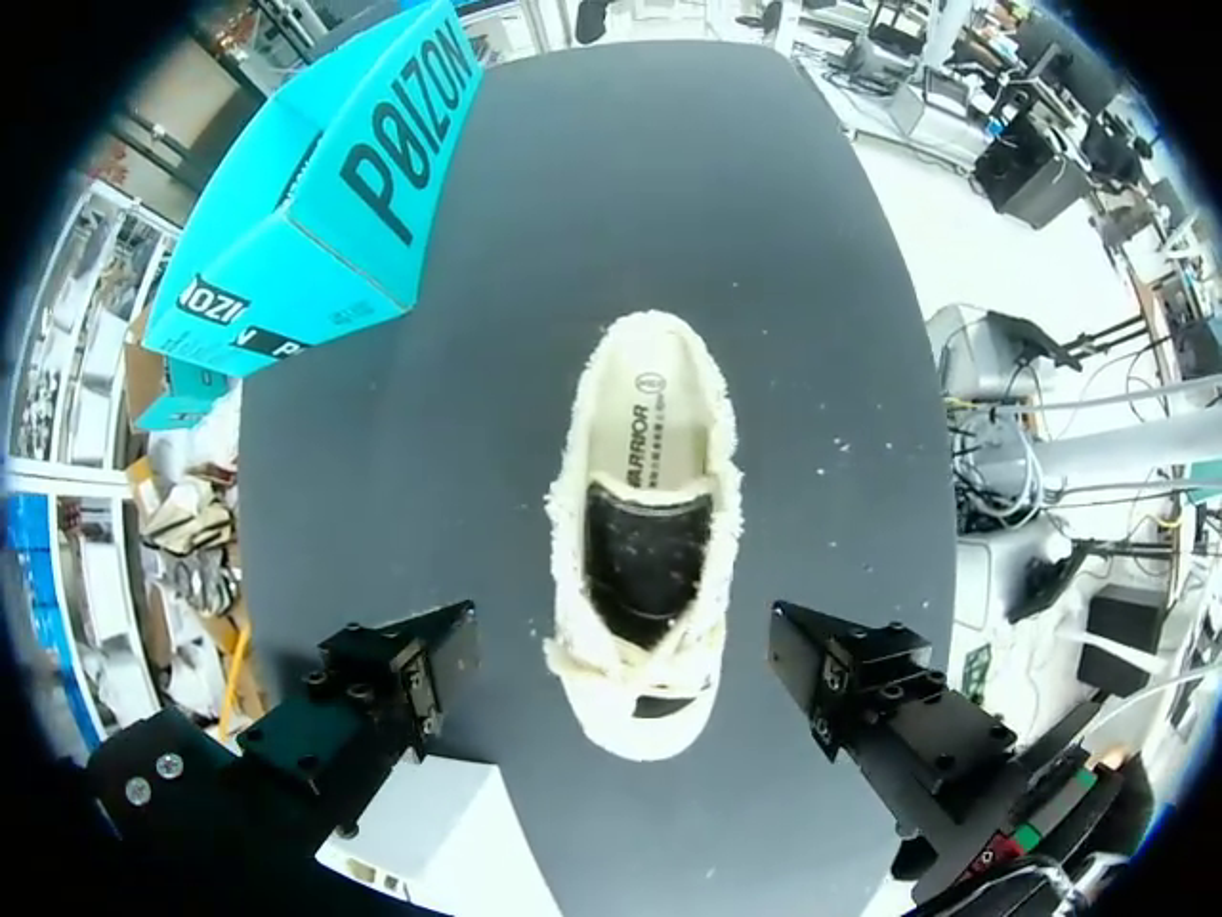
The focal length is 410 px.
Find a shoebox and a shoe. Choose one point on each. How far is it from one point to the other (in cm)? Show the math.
Shoebox: at (316, 276), depth ≈ 19.0 cm
Shoe: at (642, 497), depth ≈ 17.0 cm
Offset in the image plane ≈ 25.9 cm
Depth offset = 19.0 - 17.0 = 2.0 cm
Total distance = √(offset in the image plane² + depth offset²) = √(25.9² + 2.0²) = 26.0 cm
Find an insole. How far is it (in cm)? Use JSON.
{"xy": [652, 419], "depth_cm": 22.2}
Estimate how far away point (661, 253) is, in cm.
26.4
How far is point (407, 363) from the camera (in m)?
0.268
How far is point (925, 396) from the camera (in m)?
0.245
